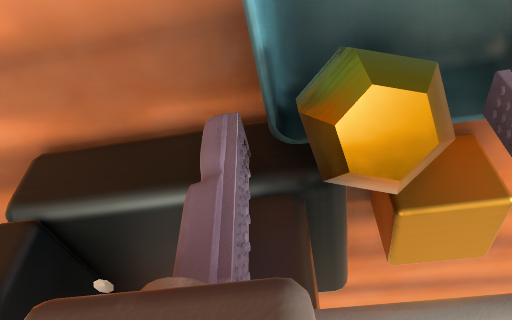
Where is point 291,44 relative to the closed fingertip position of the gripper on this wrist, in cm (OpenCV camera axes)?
(1.6, -3.2, 1.4)

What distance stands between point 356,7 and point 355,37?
0.43 inches

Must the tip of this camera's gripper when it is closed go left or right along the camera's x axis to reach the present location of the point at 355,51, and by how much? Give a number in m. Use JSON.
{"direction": "right", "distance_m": 0.028}

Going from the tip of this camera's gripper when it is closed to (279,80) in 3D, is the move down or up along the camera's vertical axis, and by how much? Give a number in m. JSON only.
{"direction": "up", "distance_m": 0.021}

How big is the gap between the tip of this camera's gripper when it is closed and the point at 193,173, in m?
0.034

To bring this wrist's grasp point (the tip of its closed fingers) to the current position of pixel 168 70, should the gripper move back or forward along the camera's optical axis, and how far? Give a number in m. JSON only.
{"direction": "forward", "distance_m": 0.025}

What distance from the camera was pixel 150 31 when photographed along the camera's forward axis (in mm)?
132

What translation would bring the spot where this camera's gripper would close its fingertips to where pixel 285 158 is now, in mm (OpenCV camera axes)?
(14, 9, 20)

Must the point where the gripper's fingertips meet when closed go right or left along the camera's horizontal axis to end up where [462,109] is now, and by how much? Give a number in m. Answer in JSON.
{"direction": "right", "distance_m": 0.070}

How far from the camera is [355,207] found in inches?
8.22

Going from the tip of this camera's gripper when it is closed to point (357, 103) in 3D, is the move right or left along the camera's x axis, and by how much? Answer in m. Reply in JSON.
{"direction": "right", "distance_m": 0.027}

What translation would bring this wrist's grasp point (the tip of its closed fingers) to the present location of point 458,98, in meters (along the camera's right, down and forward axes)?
(0.071, -0.011, 0.006)

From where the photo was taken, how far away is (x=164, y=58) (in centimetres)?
13.9

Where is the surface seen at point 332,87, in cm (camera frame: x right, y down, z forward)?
(1.9, -1.8, 9.3)

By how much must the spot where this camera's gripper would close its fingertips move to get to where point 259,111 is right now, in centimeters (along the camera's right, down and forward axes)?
(0.5, -1.1, 4.0)

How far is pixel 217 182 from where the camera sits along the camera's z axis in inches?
3.69

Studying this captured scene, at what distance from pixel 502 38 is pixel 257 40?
3.64 inches

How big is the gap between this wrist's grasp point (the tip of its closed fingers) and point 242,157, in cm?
1.5

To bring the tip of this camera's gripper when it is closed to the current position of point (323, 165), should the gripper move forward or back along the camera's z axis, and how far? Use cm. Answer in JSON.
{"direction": "back", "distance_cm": 1.8}

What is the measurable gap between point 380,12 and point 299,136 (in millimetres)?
49
